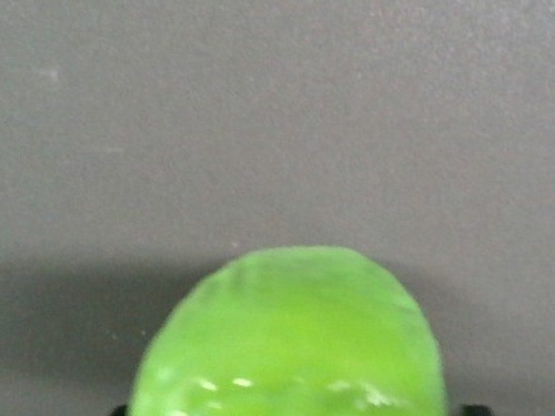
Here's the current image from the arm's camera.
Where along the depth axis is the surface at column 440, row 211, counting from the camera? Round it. about 0.17 metres
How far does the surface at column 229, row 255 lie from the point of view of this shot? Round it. about 0.17 metres
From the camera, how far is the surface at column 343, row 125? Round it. about 0.17 metres
